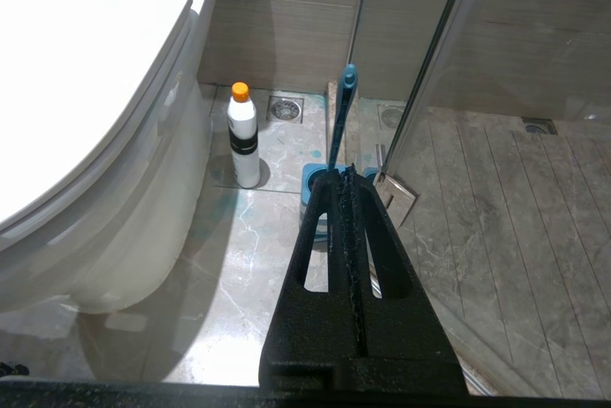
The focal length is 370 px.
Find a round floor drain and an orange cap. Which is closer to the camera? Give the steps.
Round floor drain: pixel (285, 109), depth ≈ 106.9 cm
Orange cap: pixel (239, 87), depth ≈ 71.2 cm
Compare the depths: 71.2 < 106.9
Closer: orange cap
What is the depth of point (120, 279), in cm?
64.7
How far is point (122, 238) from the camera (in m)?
0.53
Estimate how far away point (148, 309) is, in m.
0.73
